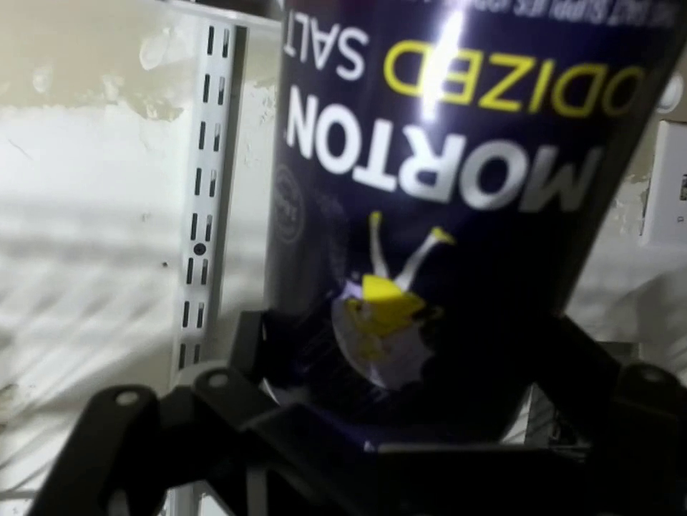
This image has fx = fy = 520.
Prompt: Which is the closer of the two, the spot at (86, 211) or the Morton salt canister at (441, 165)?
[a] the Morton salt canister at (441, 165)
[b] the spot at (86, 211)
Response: [a] the Morton salt canister at (441, 165)

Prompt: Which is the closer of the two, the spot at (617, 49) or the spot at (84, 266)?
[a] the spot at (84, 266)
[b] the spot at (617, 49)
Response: [b] the spot at (617, 49)

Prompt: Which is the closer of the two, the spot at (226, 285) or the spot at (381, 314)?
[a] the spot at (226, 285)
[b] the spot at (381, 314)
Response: [b] the spot at (381, 314)

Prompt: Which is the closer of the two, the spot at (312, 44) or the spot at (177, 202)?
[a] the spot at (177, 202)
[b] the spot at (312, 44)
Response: [b] the spot at (312, 44)

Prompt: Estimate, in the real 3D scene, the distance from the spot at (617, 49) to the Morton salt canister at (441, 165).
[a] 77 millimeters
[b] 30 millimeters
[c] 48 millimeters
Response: [b] 30 millimeters

